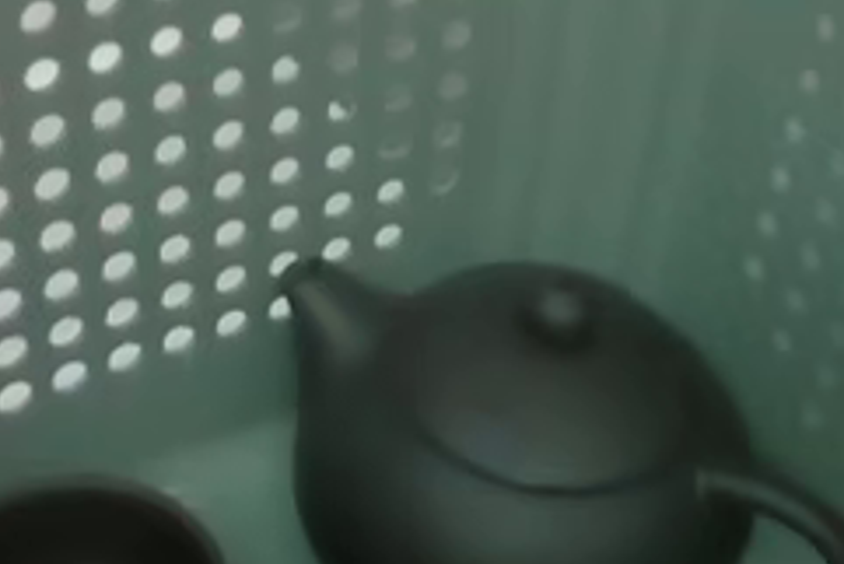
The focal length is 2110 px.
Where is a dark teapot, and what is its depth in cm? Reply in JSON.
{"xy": [527, 502], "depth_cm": 34.5}
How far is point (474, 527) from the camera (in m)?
0.34
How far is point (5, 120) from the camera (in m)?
0.31
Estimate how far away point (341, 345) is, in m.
0.36
